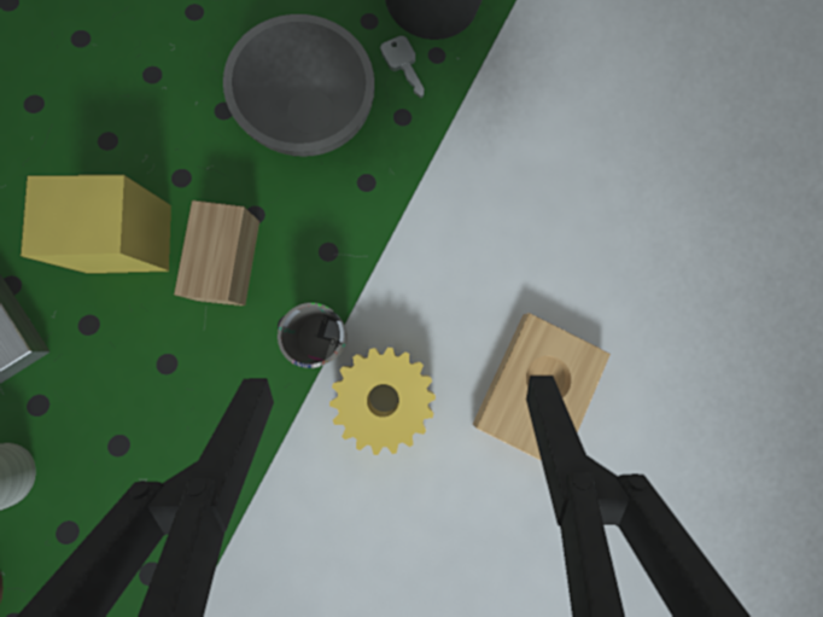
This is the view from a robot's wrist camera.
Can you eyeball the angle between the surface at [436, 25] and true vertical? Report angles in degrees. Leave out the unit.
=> 7
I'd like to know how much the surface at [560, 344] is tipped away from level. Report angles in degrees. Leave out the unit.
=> 0
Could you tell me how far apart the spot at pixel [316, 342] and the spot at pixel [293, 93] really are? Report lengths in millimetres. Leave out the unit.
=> 154
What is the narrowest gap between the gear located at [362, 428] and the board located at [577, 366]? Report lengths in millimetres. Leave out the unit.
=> 26
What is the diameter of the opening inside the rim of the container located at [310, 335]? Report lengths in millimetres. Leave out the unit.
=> 29
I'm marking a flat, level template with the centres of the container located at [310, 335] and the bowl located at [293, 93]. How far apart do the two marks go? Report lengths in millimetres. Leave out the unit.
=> 140
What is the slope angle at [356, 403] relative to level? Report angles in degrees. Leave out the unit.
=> 0
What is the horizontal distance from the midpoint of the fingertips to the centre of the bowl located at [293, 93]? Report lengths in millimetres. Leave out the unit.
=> 171
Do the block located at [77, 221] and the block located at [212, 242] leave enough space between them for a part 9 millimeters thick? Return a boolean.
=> true
